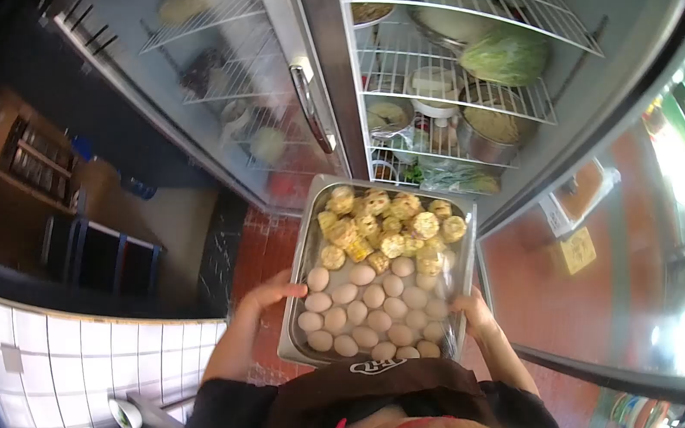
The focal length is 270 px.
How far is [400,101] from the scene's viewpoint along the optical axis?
2.635ft

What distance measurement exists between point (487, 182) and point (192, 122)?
1.10 meters

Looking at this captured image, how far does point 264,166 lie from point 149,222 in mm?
1742

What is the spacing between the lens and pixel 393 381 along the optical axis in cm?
25.7

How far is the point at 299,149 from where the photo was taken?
3.765 ft

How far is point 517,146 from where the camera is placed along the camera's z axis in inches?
27.56

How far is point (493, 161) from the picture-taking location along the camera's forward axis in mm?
754

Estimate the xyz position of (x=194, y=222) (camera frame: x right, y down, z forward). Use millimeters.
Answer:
(-1066, 58, 1702)

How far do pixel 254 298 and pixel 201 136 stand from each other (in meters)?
0.68

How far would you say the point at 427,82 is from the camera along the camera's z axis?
44.27 inches

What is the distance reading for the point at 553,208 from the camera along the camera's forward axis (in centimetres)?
84.0

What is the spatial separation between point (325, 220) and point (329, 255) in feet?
0.22

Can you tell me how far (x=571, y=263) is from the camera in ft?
3.30

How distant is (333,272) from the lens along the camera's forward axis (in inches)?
19.88

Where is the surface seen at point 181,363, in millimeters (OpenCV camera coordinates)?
(-793, 717, 963)

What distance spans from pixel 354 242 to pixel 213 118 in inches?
28.47

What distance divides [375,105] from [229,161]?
64.4 centimetres

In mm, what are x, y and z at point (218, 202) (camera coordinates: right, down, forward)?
(-842, -78, 1666)
